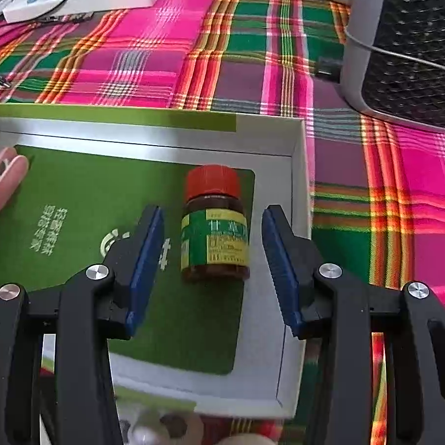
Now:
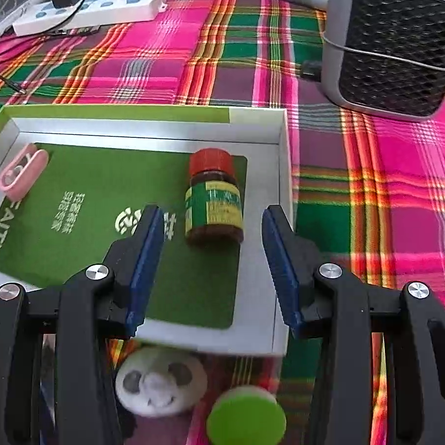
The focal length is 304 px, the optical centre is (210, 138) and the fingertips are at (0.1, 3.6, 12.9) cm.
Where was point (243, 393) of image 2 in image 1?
[242, 443]
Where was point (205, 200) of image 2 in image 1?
[205, 233]
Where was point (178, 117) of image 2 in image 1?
[176, 120]
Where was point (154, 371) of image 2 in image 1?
[144, 425]
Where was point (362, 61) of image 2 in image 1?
[392, 64]
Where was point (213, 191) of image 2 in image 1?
[215, 222]
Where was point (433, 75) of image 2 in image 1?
out of view
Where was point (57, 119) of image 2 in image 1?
[39, 120]
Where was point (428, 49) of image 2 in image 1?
out of view
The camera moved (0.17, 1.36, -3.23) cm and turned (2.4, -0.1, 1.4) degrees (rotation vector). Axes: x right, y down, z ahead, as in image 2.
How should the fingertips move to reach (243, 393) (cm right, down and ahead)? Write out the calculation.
Match in image 1: (242, 443)
Lens distortion: too large to triangulate
Estimated depth ≈ 11.0 cm
Right of the camera ≈ 1.6 cm
Down from the camera ≈ 12.7 cm
From the fingertips = (right, down, depth) - fingertips = (1.6, 12.7, 11.0) - (0.1, 3.6, 12.9) = (1.5, 9.1, -1.9) cm
Between the fingers? no
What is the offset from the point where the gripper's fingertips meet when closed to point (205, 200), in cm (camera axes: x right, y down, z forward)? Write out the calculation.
Match in image 1: (205, 233)
Lens distortion: small
With the camera's turn undone = (205, 233) rotated by (-2.4, 0.1, -1.4) degrees = (208, 247)
Disparity in y = 247 - 200 = 47 px
Pixels from centre = 247 - 138 = 109 px
Depth = (focal length · move down - pixels from centre · move ahead) / disparity = (304 · 1.36 - 109 · (-3.23)) / 47 = (413.44 - (-352.07)) / 47 = 765.51 / 47 = 16.3 cm
Right of the camera = (x - centre x) · depth / focal length = (205 - 210) · 16.3 / 304 = -0.3 cm
Down from the camera = (y - centre y) · depth / focal length = (200 - 138) · 16.3 / 304 = 3.3 cm
From the fingertips = (right, down, depth) - fingertips = (-0.3, 3.3, 16.3) - (0.1, 3.6, 12.9) = (-0.4, -0.3, 3.4) cm
Between the fingers? no
